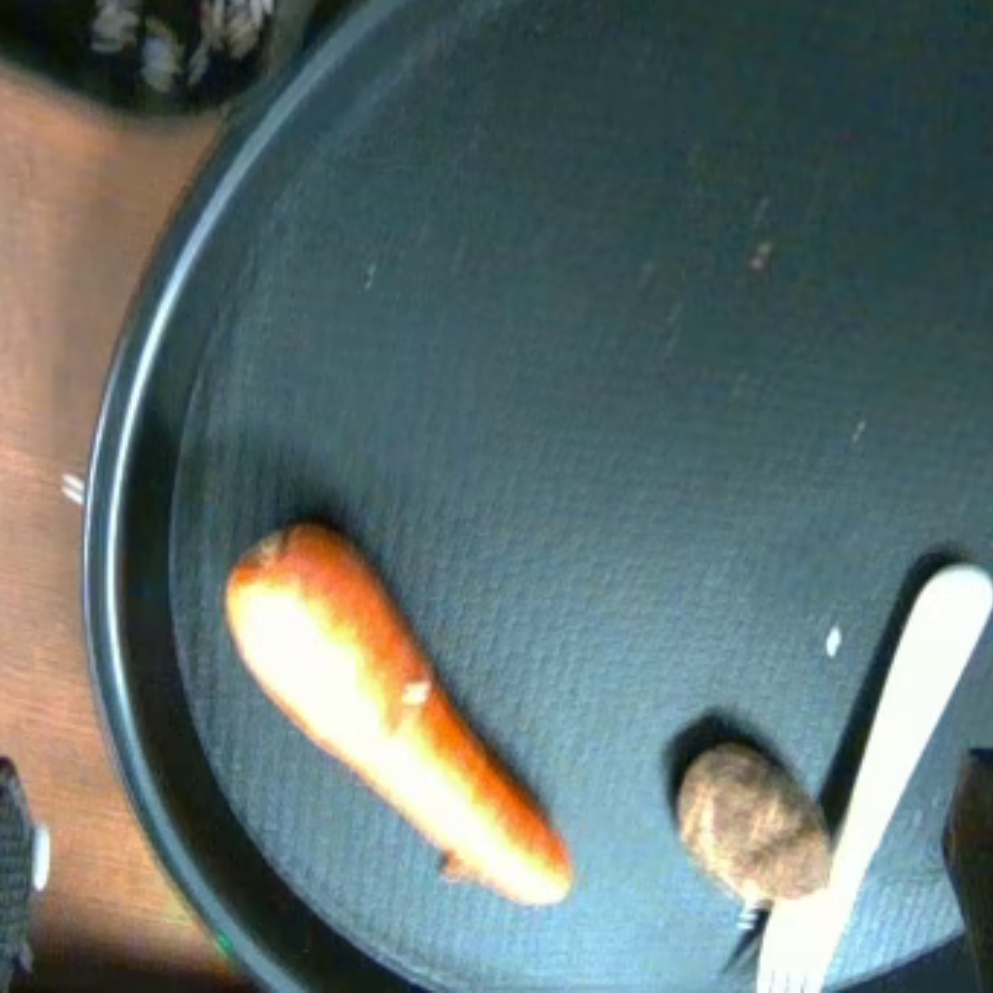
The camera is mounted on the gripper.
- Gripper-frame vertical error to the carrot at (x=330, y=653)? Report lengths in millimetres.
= down: 58
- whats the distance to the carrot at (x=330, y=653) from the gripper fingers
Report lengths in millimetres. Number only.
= 122
